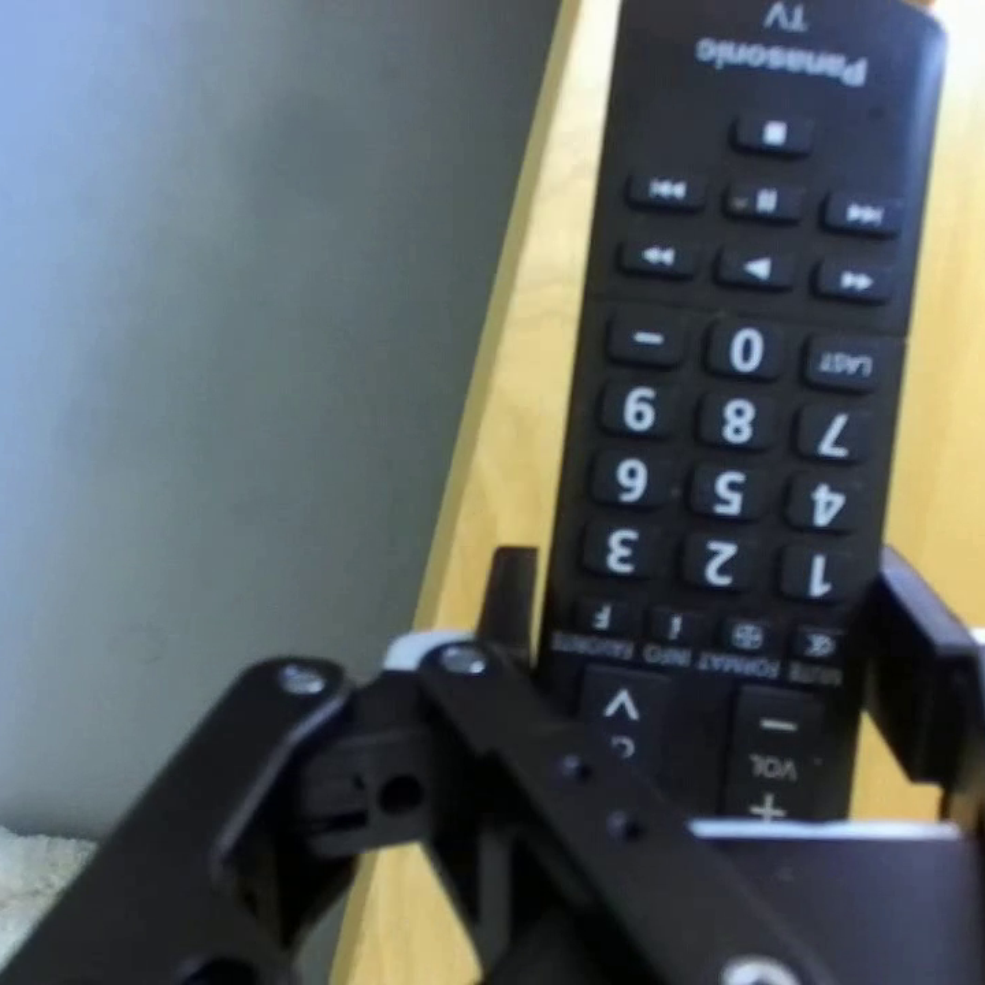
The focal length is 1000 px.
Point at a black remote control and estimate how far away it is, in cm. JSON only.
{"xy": [773, 93], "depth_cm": 14.2}
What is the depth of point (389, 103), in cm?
48.9
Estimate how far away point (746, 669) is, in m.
0.141
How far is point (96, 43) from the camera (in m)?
0.449
